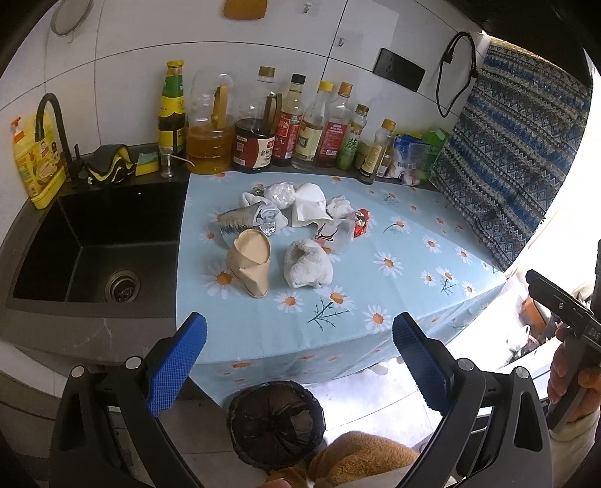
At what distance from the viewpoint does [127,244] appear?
52.1cm

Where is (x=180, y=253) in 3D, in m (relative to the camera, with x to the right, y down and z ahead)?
(-0.193, 0.014, 0.340)

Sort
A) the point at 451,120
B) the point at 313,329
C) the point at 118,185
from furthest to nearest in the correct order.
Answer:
the point at 451,120
the point at 118,185
the point at 313,329

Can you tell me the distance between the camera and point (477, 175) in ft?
1.98

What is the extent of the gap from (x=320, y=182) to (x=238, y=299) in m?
0.39

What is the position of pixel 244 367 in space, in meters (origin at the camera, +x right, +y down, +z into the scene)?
(-0.082, 0.179, 0.297)

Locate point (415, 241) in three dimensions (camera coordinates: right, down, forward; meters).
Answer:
(0.279, -0.008, 0.515)

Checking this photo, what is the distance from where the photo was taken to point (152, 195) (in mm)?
461

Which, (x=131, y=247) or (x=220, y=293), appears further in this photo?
(x=131, y=247)

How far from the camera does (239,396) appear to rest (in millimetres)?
508

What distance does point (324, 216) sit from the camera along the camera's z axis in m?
0.43

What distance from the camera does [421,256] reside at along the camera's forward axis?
481 mm

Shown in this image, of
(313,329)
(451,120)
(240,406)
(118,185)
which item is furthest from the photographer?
(451,120)

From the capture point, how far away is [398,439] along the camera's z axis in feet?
2.75

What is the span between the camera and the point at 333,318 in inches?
13.01

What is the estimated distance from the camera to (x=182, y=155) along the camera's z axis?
492mm

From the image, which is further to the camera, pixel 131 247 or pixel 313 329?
pixel 131 247

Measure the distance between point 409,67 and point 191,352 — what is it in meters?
0.78

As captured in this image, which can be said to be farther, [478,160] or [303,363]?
[478,160]

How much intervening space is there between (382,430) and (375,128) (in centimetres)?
137.1

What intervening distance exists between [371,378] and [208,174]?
123.4 cm

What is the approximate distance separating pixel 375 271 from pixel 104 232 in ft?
2.24

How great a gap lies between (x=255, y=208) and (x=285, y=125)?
0.29 meters
